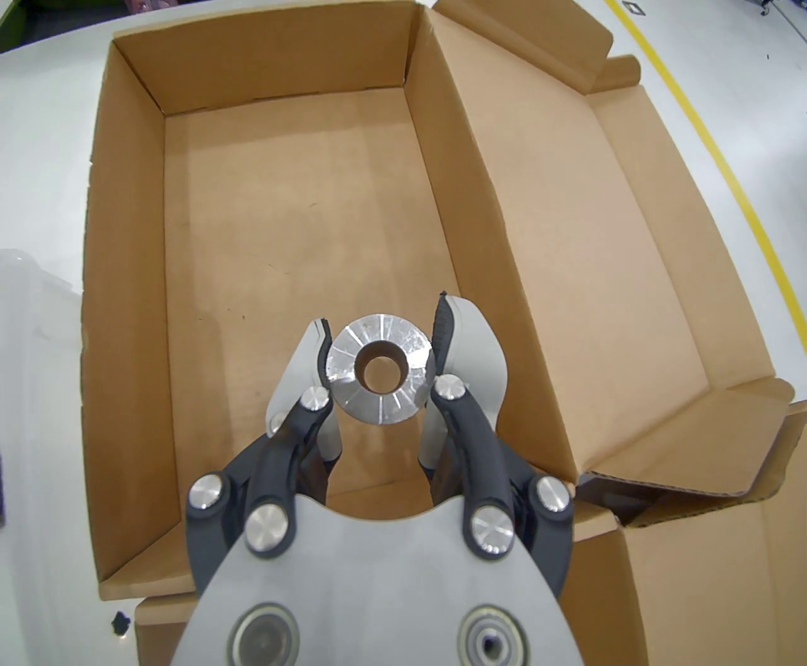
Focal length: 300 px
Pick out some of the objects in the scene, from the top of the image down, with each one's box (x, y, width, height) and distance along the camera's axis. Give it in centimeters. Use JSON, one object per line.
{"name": "open cardboard box", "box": [82, 0, 710, 599], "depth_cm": 23.0}
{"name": "small black object", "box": [111, 611, 20, 26], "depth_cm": 15.9}

